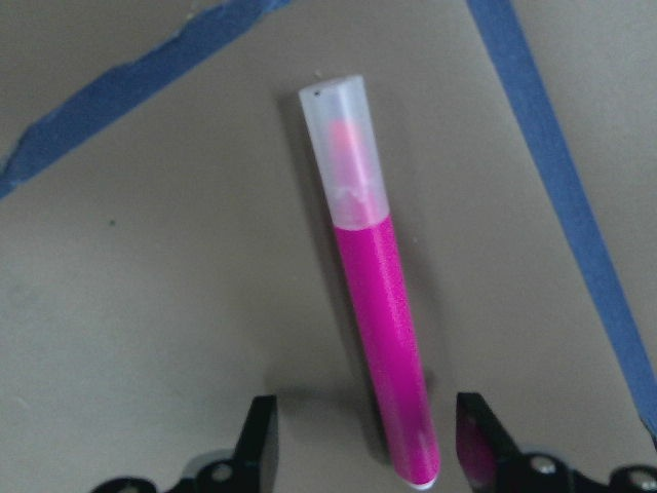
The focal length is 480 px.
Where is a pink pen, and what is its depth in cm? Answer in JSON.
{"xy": [378, 297], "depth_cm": 13.0}
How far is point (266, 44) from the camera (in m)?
0.114
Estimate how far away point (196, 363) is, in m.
0.146
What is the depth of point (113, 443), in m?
0.154
